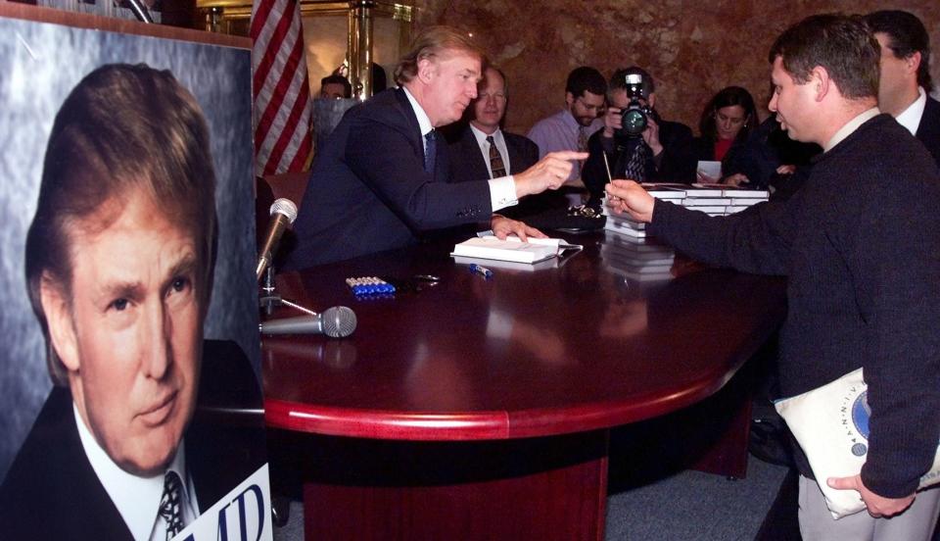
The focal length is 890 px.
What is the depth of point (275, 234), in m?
1.722
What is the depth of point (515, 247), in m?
2.492
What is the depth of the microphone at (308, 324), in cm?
152.1
